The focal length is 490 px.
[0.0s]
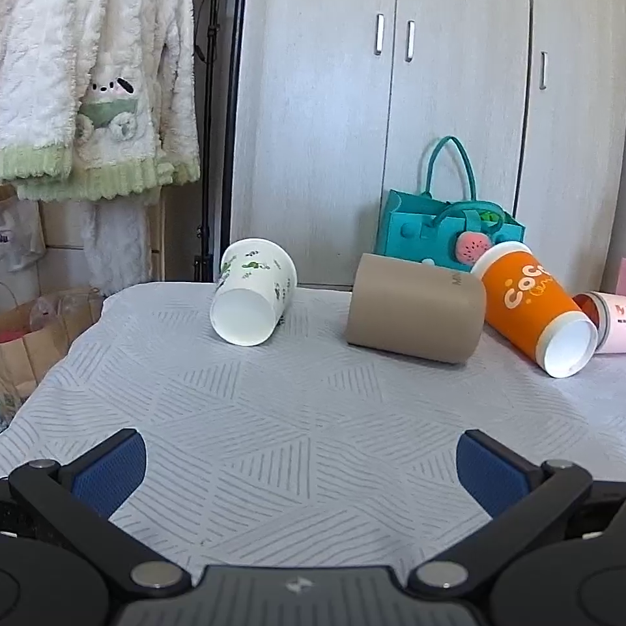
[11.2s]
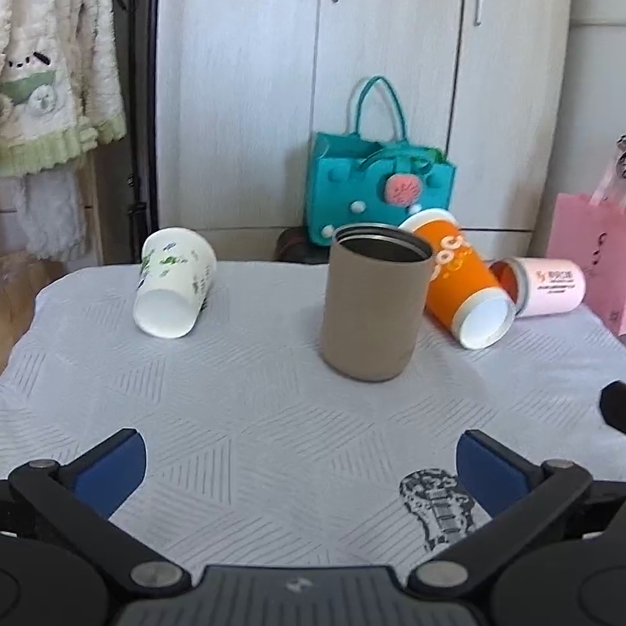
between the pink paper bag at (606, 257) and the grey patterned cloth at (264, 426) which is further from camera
It would be the pink paper bag.
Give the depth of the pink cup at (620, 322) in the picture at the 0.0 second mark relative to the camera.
Close to 40.6 cm.
